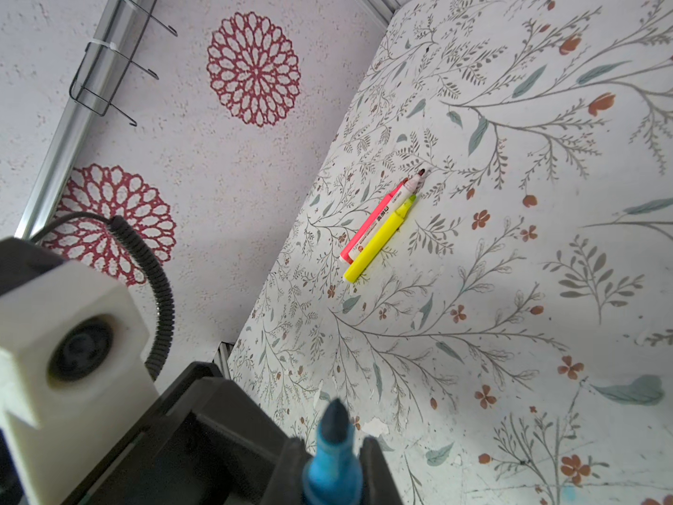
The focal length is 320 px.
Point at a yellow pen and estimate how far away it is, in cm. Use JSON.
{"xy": [397, 217], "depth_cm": 34.7}
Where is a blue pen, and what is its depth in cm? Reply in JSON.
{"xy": [331, 477], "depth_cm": 6.8}
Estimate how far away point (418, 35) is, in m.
0.474
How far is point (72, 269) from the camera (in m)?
0.090
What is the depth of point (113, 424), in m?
0.121
